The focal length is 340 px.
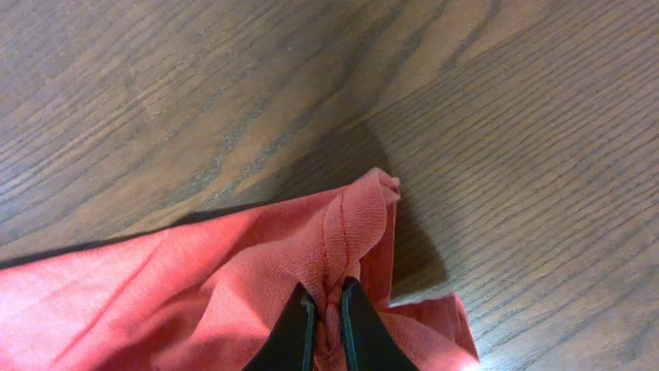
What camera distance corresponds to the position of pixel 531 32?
0.180m

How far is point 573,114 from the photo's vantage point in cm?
17.7

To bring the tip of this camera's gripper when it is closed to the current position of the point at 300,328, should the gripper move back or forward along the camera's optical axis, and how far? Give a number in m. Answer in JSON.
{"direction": "back", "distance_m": 0.028}

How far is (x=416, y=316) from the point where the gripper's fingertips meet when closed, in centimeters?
10.7

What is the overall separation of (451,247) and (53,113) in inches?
10.80

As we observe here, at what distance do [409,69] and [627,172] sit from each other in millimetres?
126

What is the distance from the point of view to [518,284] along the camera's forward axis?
0.181 meters

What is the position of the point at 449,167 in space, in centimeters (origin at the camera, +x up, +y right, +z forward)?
(0.9, 6.9, 18.7)

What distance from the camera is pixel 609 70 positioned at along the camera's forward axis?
17.4 centimetres

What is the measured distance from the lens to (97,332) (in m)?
0.217

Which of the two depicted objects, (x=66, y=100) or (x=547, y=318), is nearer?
(x=547, y=318)

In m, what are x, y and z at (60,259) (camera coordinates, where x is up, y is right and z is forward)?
(-0.050, -0.179, 0.222)

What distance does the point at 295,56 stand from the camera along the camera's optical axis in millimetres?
201

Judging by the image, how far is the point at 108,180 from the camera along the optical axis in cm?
22.0

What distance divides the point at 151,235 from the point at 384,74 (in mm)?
176

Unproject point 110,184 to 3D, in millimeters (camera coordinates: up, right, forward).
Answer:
(-1, -143, 220)

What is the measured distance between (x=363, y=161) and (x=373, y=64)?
0.185 feet

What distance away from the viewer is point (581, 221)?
0.176 metres

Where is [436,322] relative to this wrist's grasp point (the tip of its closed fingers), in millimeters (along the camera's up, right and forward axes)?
(-39, 59, 84)

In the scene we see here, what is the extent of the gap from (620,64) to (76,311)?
35.6cm

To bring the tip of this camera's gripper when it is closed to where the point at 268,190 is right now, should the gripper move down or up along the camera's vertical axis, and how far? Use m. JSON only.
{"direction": "up", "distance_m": 0.031}

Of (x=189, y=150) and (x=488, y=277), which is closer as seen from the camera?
(x=488, y=277)

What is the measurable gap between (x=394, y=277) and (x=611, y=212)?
0.388ft

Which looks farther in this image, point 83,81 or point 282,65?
point 83,81

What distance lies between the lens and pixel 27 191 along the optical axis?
230 mm
